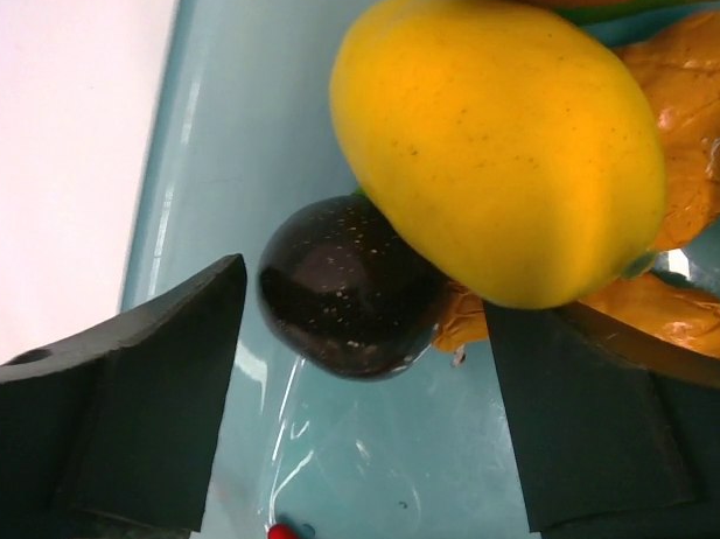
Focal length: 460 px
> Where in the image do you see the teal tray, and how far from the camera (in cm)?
[216, 162], 23 cm
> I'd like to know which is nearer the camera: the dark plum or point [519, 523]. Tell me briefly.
The dark plum is nearer.
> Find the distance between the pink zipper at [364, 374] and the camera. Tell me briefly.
I can't tell, because I don't see any pink zipper.
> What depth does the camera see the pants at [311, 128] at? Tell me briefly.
This photo doesn't show any pants.
